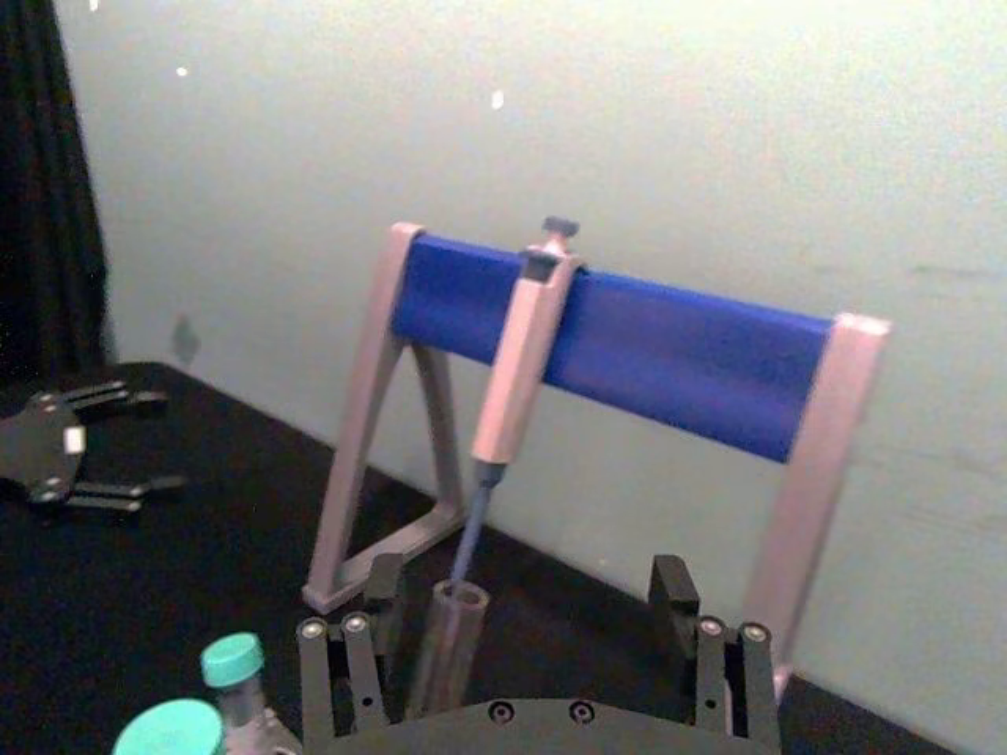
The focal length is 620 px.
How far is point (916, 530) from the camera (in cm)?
36.9
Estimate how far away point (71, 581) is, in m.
0.45
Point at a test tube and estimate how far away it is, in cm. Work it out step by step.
Pixel: (460, 601)
Endpoints: (421, 646), (472, 657)
Size in pixels = sqrt((472 - 421)^2 + (657 - 646)^2) = 52 px
True size ≈ 1.7 cm
Depth = focal length * true size / size in pixels = 620 * 1.7 / 52 = 20.3 cm
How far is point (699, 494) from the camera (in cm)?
44.6
